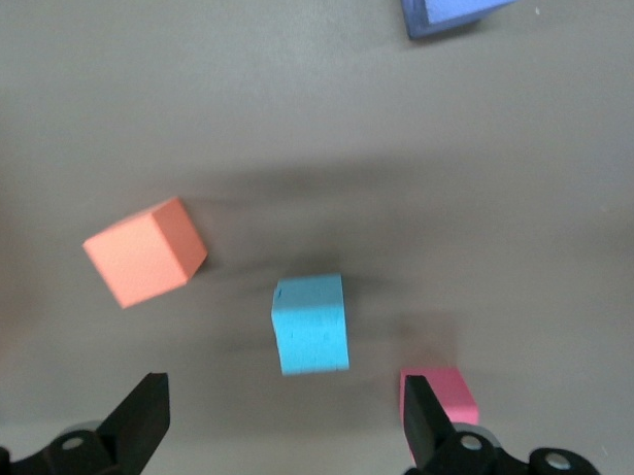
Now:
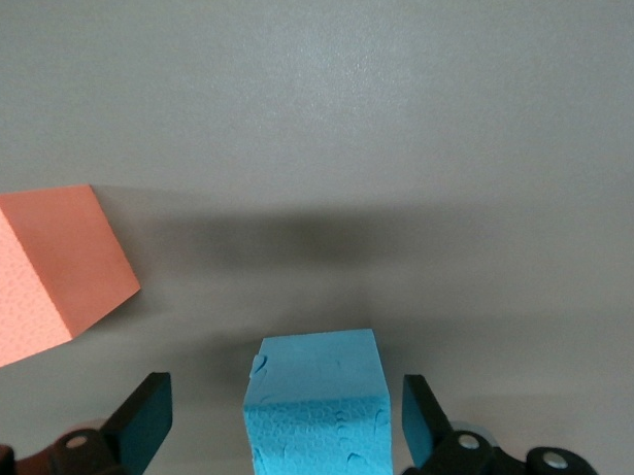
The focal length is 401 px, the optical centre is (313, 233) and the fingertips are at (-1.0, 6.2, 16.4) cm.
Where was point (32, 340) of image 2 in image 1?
[169, 282]
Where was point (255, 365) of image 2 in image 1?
[275, 294]
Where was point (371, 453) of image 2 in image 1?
[335, 335]
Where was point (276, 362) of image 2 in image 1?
[286, 292]
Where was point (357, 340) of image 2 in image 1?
[330, 280]
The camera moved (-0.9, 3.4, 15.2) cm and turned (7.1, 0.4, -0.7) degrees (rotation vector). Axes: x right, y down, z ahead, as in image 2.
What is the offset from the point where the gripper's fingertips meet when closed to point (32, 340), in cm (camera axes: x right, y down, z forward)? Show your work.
In image 1: (169, 282)
Lens distortion: small
Corrected for the turn = (169, 282) rotated by (-7.1, -0.4, 0.7) degrees = (162, 332)
Disparity in x = 162 - 32 = 130 px
Pixels from centre = 162 - 313 = -151 px
Depth = (focal length × move right - pixels from centre × move ahead) / disparity = (401 × (-0.9) - (-151) × 15.2) / 130 = (-360.9 - (-2295.2)) / 130 = 1934.3 / 130 = 14.9 cm
Right of the camera ≈ -10.6 cm
Down from the camera ≈ 4.0 cm
Offset = (right, down, depth) - fingertips = (-10.6, 4.0, 14.9) - (-1.0, 6.2, 16.4) = (-9.6, -2.2, -1.5) cm
Between the fingers? no
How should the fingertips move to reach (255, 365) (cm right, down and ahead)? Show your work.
In image 1: (275, 294)
Lens distortion: small
Corrected for the turn = (275, 294) rotated by (-7.1, -0.4, 0.7) degrees = (270, 346)
Disparity in y = 346 - 365 = -19 px
Pixels from centre = 346 - 233 = 113 px
Depth = (focal length × move down - pixels from centre × move ahead) / disparity = (401 × 3.4 - 113 × 15.2) / (-19) = (1363.4 - 1717.6) / (-19) = -354.2 / (-19) = 18.6 cm
Right of the camera = (x - centre x) × depth / focal length = (255 - 313) × 18.6 / 401 = -2.7 cm
Down from the camera = (y - centre y) × depth / focal length = (365 - 233) × 18.6 / 401 = 6.1 cm
Offset = (right, down, depth) - fingertips = (-2.7, 6.1, 18.6) - (-1.0, 6.2, 16.4) = (-1.7, -0.1, 2.2) cm
Between the fingers? no
